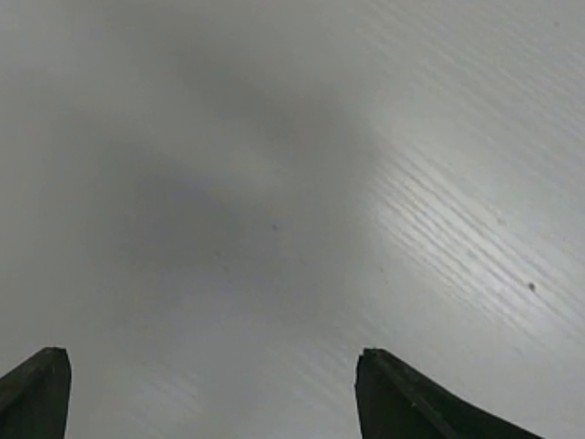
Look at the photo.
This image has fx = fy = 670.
Question: Depth to pixel (182, 167), please. (in cm) Leave out the unit.
Answer: 27.8

Question: i need the depth for pixel (490, 346)
(in cm) Leave out the unit.
Answer: 28.4

Question: Pixel (492, 109) is how far from the camera? (in cm) Leave out the unit.
Answer: 27.3

Question: How far is pixel (240, 176) from me, looking through this camera? (in cm) Leave out the unit.
Answer: 27.8

